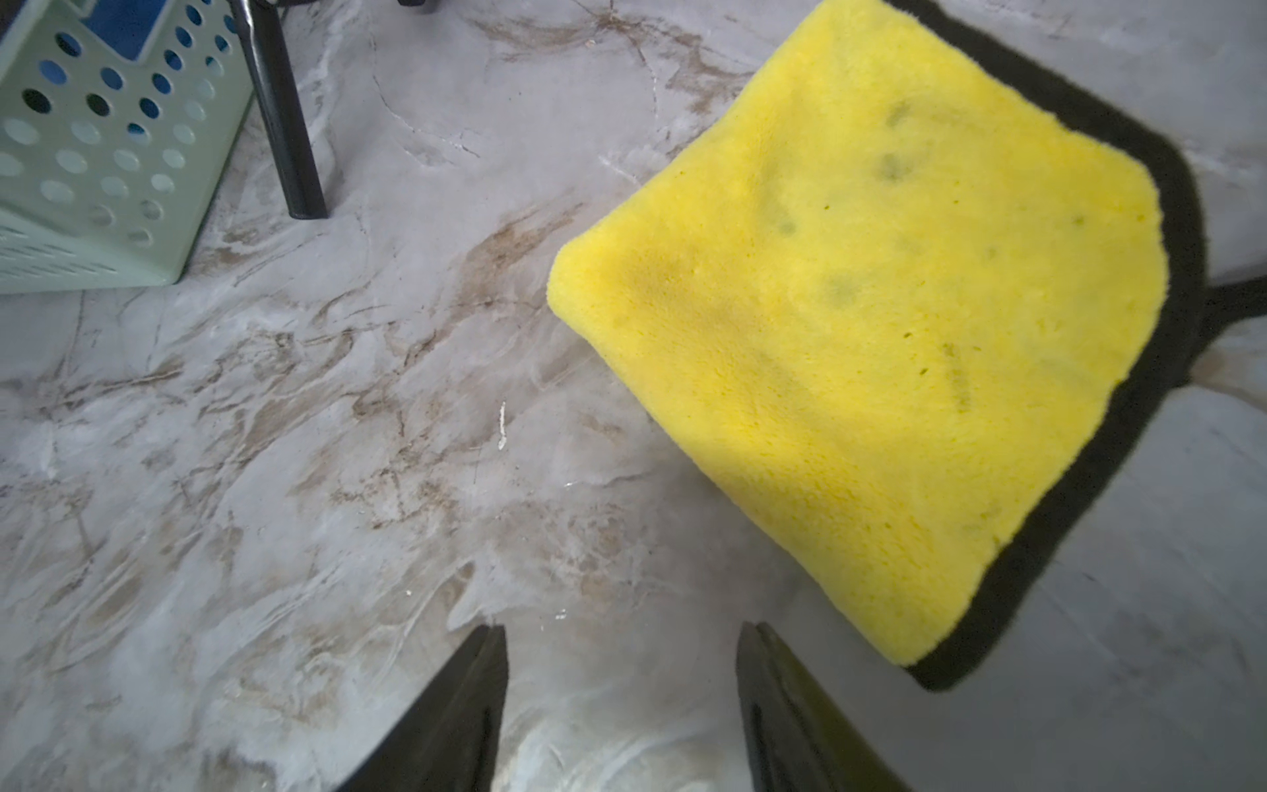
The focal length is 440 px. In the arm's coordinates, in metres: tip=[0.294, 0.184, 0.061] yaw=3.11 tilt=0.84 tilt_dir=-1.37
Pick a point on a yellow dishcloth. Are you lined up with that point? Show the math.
Yellow dishcloth: at (856, 328)
Where the gripper would land, going straight down: (663, 620)
Offset right in the image: about 0.063 m
Offset up in the image: about 0.078 m
Image right, in the arm's axes = (cos(yaw), sin(yaw)) = (cos(3.11), sin(3.11)) = (-1.000, 0.032)
Image up, in the arm's axes = (-sin(yaw), cos(yaw)) = (-0.032, -1.000)
Move = offset right * image right + offset up * image up = 0.063 * (-1.000, 0.032) + 0.078 * (-0.032, -1.000) = (-0.065, -0.076) m
Target = tip + move = (0.294, 0.184) + (-0.065, -0.076) = (0.229, 0.108) m
Length of the move = sqrt((-0.065)^2 + (-0.076)^2) = 0.100 m
Lined up (within 0.02 m)? 0.100 >= 0.02, so no
